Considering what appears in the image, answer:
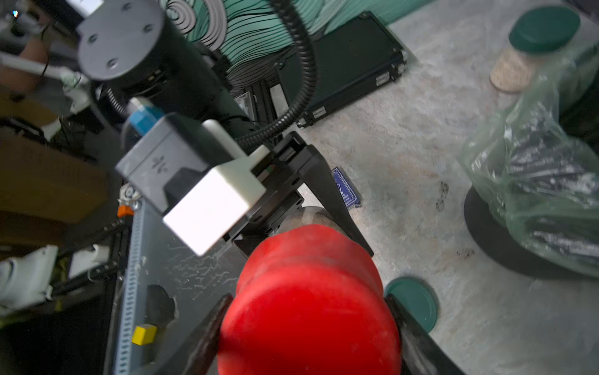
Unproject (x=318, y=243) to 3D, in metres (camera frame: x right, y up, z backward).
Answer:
(0.005, -0.021, -0.082)

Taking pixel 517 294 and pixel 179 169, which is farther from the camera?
pixel 517 294

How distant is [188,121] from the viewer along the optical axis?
0.09 metres

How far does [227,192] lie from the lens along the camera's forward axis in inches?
3.11

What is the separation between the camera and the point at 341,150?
506 mm

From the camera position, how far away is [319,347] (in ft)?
0.21

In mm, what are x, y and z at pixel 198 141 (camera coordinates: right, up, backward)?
(-41, 16, -80)

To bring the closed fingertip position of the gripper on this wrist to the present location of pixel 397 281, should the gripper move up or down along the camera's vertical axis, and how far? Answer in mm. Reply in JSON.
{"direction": "down", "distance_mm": 105}

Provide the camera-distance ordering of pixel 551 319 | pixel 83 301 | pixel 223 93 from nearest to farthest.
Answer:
pixel 223 93 → pixel 551 319 → pixel 83 301

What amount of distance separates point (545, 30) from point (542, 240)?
36.3 cm

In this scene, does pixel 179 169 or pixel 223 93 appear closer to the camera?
pixel 179 169

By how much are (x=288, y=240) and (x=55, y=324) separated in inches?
36.15

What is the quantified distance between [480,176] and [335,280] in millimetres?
246

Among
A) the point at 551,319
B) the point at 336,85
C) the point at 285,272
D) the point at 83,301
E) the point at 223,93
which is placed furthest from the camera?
the point at 83,301

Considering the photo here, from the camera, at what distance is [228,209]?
8.0cm

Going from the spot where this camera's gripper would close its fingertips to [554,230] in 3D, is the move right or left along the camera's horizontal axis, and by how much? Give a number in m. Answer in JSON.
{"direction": "right", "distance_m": 0.221}

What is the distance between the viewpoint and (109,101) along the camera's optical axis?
5.12 inches

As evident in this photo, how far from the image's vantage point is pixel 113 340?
50.6 cm

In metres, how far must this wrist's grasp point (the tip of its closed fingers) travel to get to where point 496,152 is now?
0.24

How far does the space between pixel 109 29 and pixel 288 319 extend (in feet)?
0.58

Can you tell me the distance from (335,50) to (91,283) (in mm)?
913

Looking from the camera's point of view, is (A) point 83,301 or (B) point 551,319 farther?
(A) point 83,301

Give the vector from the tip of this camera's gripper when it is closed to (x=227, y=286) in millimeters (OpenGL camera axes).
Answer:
(-170, -157, -366)

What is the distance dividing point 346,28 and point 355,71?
0.16 m

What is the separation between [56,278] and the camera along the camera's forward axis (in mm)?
635

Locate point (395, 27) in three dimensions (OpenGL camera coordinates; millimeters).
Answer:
(254, 416, -593)

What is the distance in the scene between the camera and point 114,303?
550mm
